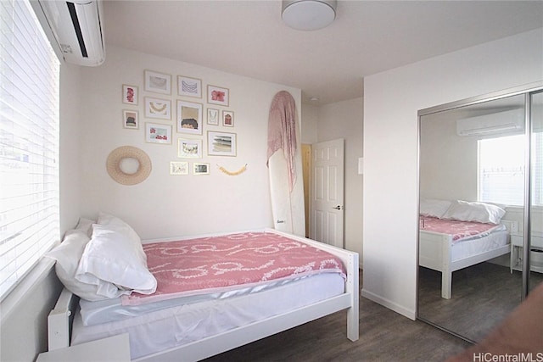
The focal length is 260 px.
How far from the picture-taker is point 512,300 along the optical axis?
2014 mm

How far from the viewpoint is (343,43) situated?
232cm

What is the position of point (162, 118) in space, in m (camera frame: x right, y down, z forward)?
(-1.14, -0.65, 2.74)

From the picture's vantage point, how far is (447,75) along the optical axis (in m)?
2.42

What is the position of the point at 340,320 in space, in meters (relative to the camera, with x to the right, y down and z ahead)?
(0.68, 1.37, 2.57)

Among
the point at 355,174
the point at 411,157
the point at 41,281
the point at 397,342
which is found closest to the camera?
the point at 41,281

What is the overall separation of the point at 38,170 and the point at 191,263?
1.11 metres

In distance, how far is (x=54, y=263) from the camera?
130 cm

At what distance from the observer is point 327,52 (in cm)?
249

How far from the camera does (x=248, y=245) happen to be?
2.56m

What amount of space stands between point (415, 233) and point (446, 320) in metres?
0.81

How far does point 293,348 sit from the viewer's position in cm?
215

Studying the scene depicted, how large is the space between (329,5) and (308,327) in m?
2.62

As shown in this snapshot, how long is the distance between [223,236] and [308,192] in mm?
2248

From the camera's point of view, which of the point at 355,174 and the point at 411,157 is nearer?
the point at 411,157

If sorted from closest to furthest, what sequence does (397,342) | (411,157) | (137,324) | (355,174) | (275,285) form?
(137,324), (275,285), (397,342), (411,157), (355,174)

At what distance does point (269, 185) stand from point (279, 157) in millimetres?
389

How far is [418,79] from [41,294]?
330 cm

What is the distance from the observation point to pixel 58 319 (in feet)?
3.82

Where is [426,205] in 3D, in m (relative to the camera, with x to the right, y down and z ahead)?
(1.52, 0.24, 2.58)

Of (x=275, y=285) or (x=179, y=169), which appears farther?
(x=179, y=169)

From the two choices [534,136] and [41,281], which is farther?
[534,136]

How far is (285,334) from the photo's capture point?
2.36m
